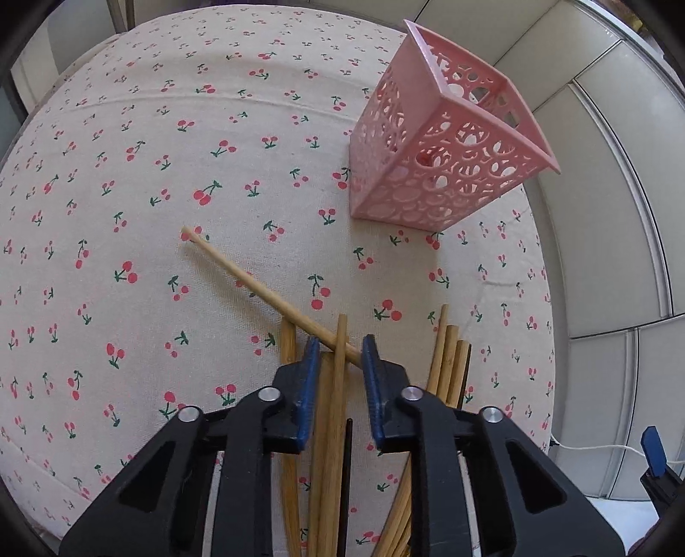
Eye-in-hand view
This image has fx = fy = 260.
<question>What is the depth value of the surface at (480, 104)?</question>
<answer>12.0cm from the camera.</answer>
<question>Need the closer of the surface at (195, 471) and the surface at (338, 416) to the camera.</question>
<answer>The surface at (195, 471) is nearer the lens.</answer>
<question>How far away does the surface at (325, 381) sit from the point where this was shot?</question>
<answer>The surface at (325, 381) sits about 12.7cm away.</answer>
